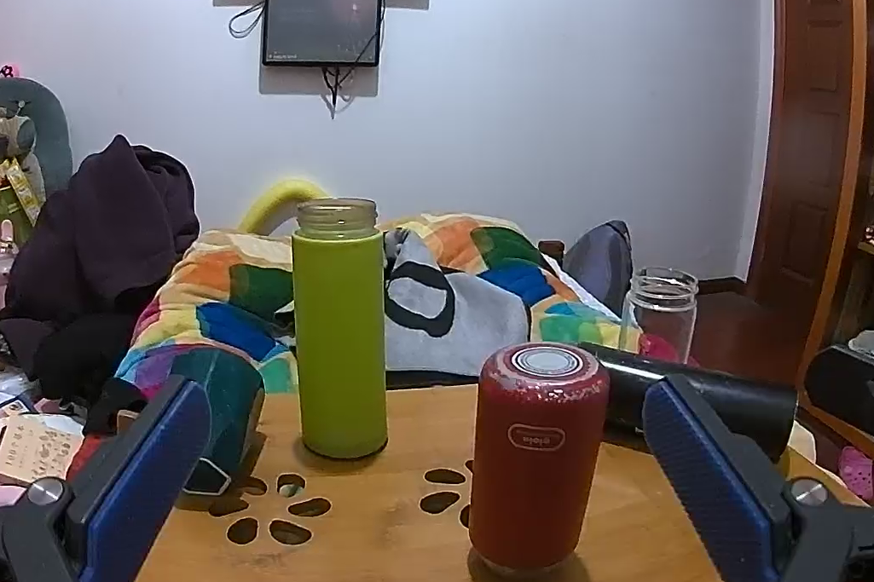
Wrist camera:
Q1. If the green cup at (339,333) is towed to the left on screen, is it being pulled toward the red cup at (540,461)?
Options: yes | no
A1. no

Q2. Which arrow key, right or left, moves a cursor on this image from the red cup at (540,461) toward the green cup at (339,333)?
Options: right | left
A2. left

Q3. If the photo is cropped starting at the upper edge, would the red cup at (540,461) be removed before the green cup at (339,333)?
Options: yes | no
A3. no

